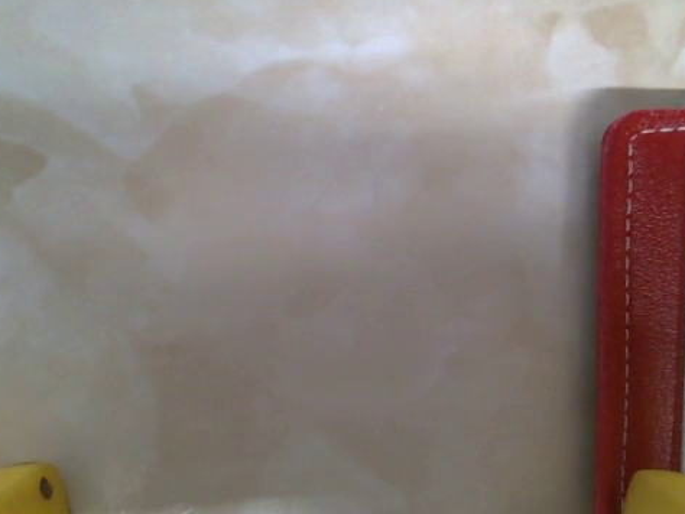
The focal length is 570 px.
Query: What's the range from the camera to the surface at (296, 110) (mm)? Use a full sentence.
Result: The surface at (296, 110) appears at a camera distance of 88 millimetres.
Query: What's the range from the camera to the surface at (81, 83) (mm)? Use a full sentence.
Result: The surface at (81, 83) appears at a camera distance of 84 millimetres.
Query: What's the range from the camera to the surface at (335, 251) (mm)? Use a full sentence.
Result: The surface at (335, 251) appears at a camera distance of 91 millimetres.
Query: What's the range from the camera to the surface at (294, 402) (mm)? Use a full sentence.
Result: The surface at (294, 402) appears at a camera distance of 94 millimetres.
